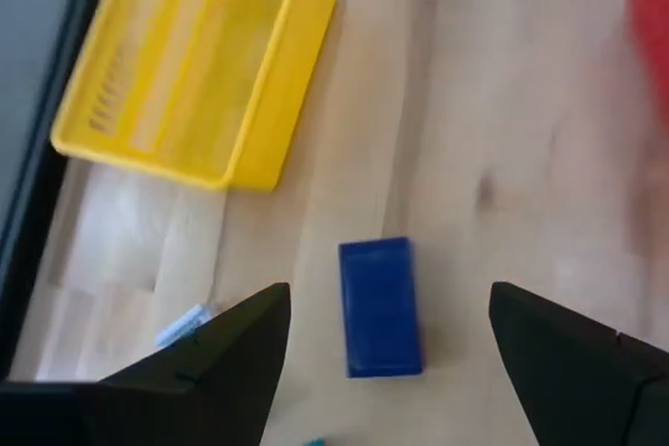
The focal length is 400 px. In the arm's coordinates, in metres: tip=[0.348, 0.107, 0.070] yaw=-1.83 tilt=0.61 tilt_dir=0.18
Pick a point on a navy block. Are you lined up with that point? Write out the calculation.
Navy block: pixel (379, 307)
Spot straight below the gripper: (428, 300)
Offset right in the image ~ -0.019 m
Offset up in the image ~ -0.003 m
Image right, in the arm's axes = (cos(yaw), sin(yaw)) = (cos(-1.83), sin(-1.83)) = (-0.256, -0.967)
Image up, in the arm's axes = (-sin(yaw), cos(yaw)) = (0.967, -0.256)
Move = offset right * image right + offset up * image up = -0.019 * (-0.256, -0.967) + (-0.003) * (0.967, -0.256) = (0.002, 0.019) m
New position = tip + move = (0.348, 0.107) + (0.002, 0.019) = (0.350, 0.126) m
Length of the move = sqrt(0.002**2 + 0.019**2) = 0.019 m
Lined up (within 0.02 m)? 0.019 < 0.02, so yes
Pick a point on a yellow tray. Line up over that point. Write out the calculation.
Yellow tray: pixel (192, 86)
Spot straight below the gripper: (428, 300)
Offset right in the image ~ -0.136 m
Offset up in the image ~ 0.128 m
Image right, in the arm's axes = (cos(yaw), sin(yaw)) = (cos(-1.83), sin(-1.83)) = (-0.256, -0.967)
Image up, in the arm's axes = (-sin(yaw), cos(yaw)) = (0.967, -0.256)
Move = offset right * image right + offset up * image up = -0.136 * (-0.256, -0.967) + 0.128 * (0.967, -0.256) = (0.159, 0.099) m
New position = tip + move = (0.348, 0.107) + (0.159, 0.099) = (0.507, 0.206) m
Length of the move = sqrt(0.159**2 + 0.099**2) = 0.187 m
Lined up before the move (within 0.02 m)? 0.187 >= 0.02, so no
